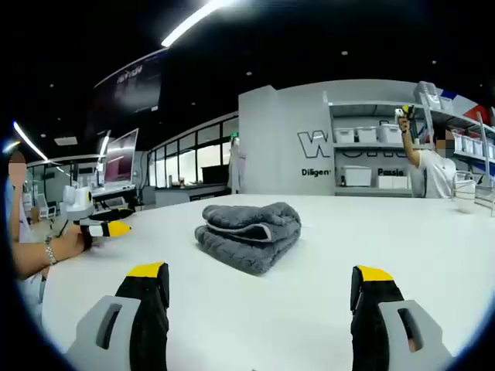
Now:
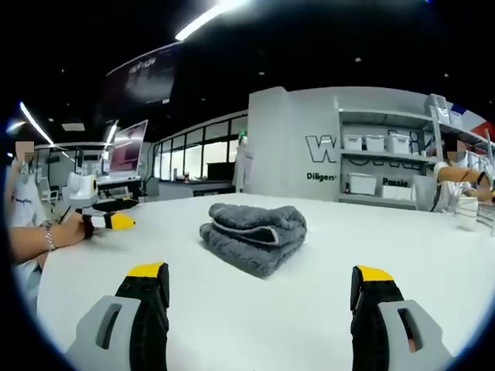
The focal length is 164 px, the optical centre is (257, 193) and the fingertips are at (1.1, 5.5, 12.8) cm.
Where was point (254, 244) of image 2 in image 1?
[247, 243]
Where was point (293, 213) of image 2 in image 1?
[285, 209]
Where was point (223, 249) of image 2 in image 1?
[217, 249]
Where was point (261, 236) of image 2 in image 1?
[253, 233]
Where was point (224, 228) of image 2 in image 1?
[218, 229]
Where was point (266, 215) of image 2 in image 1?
[257, 212]
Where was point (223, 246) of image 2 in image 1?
[217, 247]
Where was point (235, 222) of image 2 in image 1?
[228, 222]
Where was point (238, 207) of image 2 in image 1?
[231, 207]
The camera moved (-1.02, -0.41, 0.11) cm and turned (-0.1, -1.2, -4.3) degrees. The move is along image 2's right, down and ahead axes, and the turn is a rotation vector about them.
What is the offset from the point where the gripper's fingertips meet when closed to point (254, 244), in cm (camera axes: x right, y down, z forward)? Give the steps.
In image 1: (247, 243)
Lens distortion: small
Corrected for the turn = (247, 243) rotated by (0.1, 1.2, 4.3) degrees = (247, 242)
Disparity in x = 247 - 254 = -7 px, too small to triangulate
Depth by eye: about 24.3 cm
Right of the camera: about -0.5 cm
Down from the camera: about 7.9 cm
From the fingertips = (right, down, depth) - fingertips = (-0.5, 7.9, 24.3) - (1.1, 5.5, 12.8) = (-1.6, 2.4, 11.5) cm
Between the fingers? no
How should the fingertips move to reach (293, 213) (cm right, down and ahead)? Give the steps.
In image 1: (285, 209)
Lens distortion: small
Corrected for the turn = (285, 209) rotated by (0.1, 1.2, 4.3) degrees = (287, 211)
Disparity in x = 287 - 293 = -6 px, too small to triangulate
Depth by eye: about 27.3 cm
Right of the camera: about 6.2 cm
Down from the camera: about 3.5 cm
From the fingertips = (right, down, depth) - fingertips = (6.2, 3.5, 27.3) - (1.1, 5.5, 12.8) = (5.1, -2.0, 14.5) cm
Between the fingers? no
